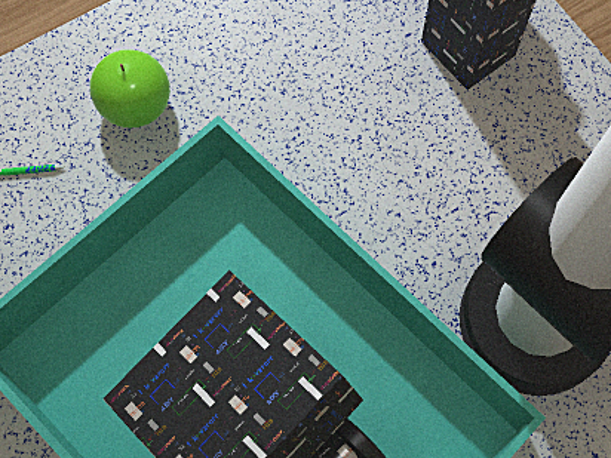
Prompt: depth of the pen at (5, 172)
(in mm) A rough figure will do. Answer in JSON.
Response: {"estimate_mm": 915}

Prompt: depth of pixel (420, 423)
(in mm) A rough figure will do. Answer in JSON.
Response: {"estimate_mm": 825}

Prompt: depth of pixel (270, 205)
(in mm) A rough figure will do. Answer in JSON.
Response: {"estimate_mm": 903}

Prompt: depth of the box at (233, 402)
(in mm) A rough figure will do. Answer in JSON.
Response: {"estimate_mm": 684}

Prompt: depth of pixel (144, 449)
(in mm) A rough figure will do. Answer in JSON.
Response: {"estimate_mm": 820}

Prompt: depth of pixel (97, 392)
(in mm) A rough figure will do. Answer in JSON.
Response: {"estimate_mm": 839}

Prompt: How long would a straight line from the box at (233, 402) to the pen at (5, 172) be in mm? A rough figure will do. Answer in JSON.
Response: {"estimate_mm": 381}

